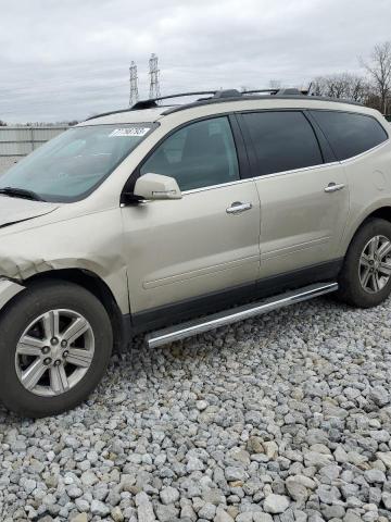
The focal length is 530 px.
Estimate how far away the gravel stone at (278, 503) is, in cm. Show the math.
Endpoints: (262, 503), (289, 503)
Physical span ≈ 12.3 cm
Apparent span = 289 − 262 = 27 px
Depth = focal length × physical span / apparent span = 530 × 12.3 / 27 = 241.4 cm
